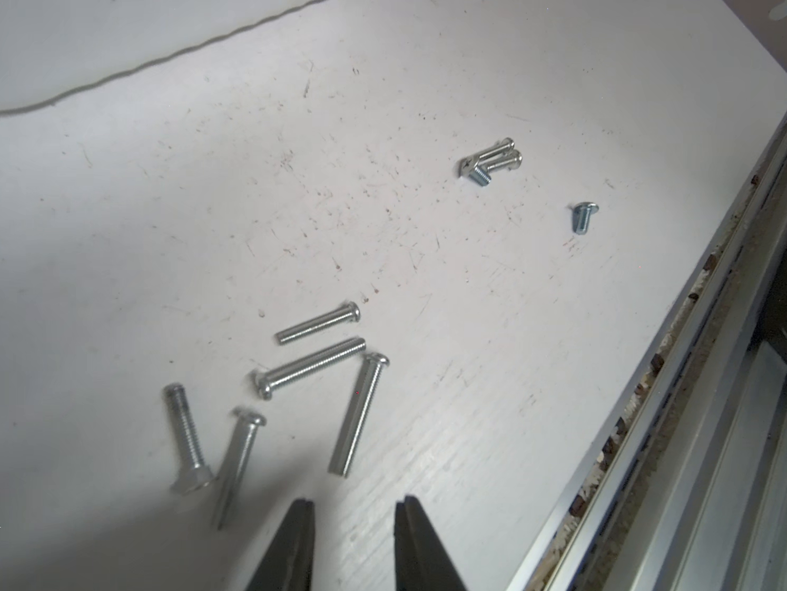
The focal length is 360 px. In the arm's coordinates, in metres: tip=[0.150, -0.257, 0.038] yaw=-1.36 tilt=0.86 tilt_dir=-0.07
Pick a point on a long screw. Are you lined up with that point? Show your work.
Long screw: pixel (375, 361)
Going straight down, the gripper lands at: (329, 495)
Offset right in the picture ≈ 0.017 m
Offset up in the picture ≈ 0.045 m
Picture right, in the arm's axes = (cos(yaw), sin(yaw)) = (cos(-1.36), sin(-1.36)) = (0.209, -0.978)
Picture up, in the arm's axes = (-sin(yaw), cos(yaw)) = (0.978, 0.209)
Move = offset right × picture right + offset up × picture up = 0.017 × (0.209, -0.978) + 0.045 × (0.978, 0.209) = (0.048, -0.007) m
Goal = tip + move = (0.150, -0.257) + (0.048, -0.007) = (0.198, -0.264) m
Distance to move = √(0.048² + (-0.007)²) = 0.049 m
Lined up (within 0.02 m)? 0.049 ≥ 0.02, so no
